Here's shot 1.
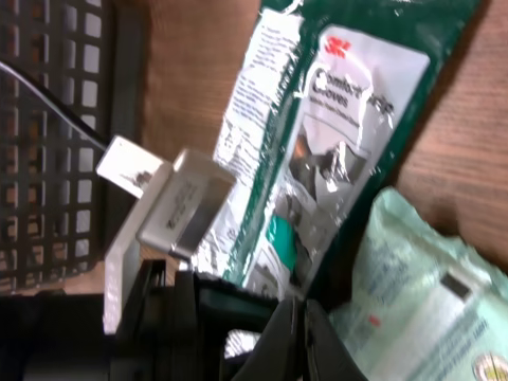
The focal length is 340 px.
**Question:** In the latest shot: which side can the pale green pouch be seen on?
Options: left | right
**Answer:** right

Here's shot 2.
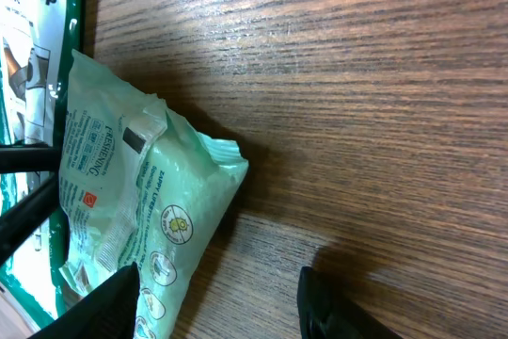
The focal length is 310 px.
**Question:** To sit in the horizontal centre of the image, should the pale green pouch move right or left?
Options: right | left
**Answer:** right

